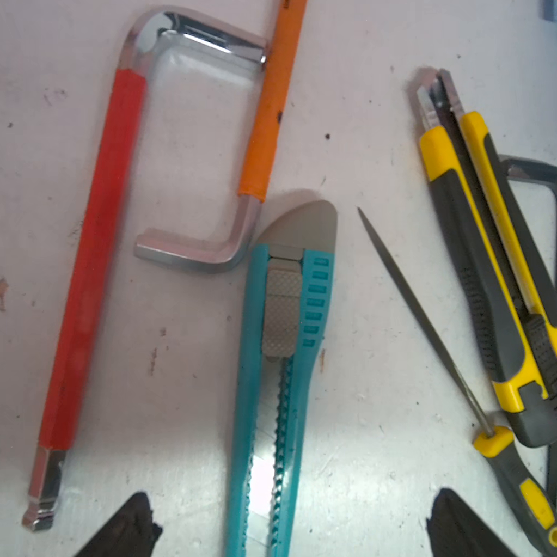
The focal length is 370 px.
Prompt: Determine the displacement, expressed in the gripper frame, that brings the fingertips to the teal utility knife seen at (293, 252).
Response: Right: 0.4 cm, up: 4.3 cm, forward: 7.2 cm

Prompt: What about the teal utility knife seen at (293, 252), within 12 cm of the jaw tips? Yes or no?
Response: Yes

